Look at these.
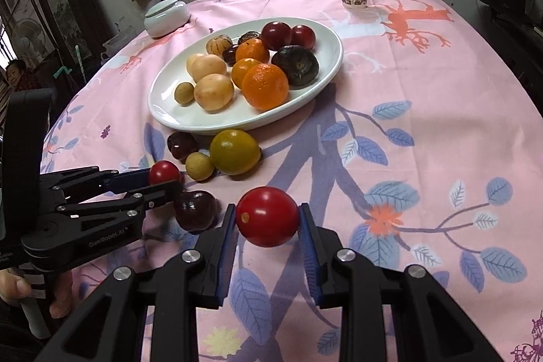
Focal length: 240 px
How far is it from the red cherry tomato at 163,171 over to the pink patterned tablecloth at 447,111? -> Close to 10.8 inches.
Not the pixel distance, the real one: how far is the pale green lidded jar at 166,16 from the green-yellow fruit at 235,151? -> I'd say 21.9 inches.
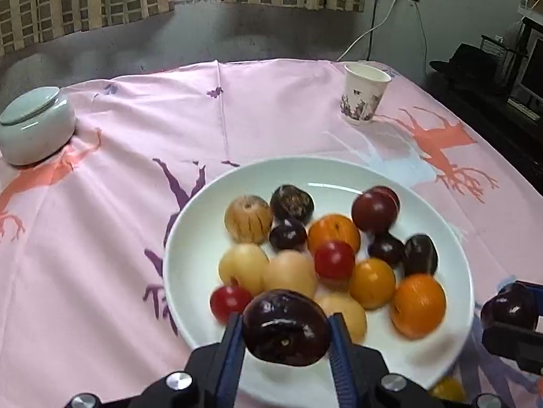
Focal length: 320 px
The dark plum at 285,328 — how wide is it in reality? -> 1.2 inches, roughly.
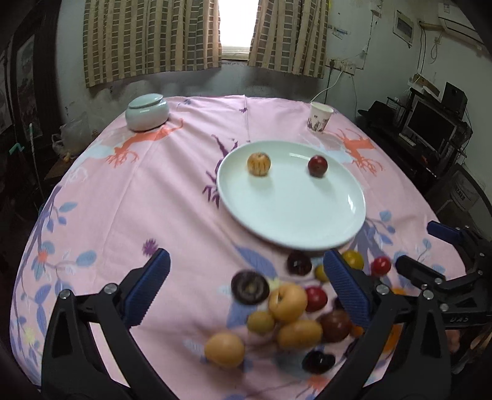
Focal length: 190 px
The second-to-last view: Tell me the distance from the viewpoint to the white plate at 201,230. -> The camera is 10.7 inches from the white plate at 201,230.
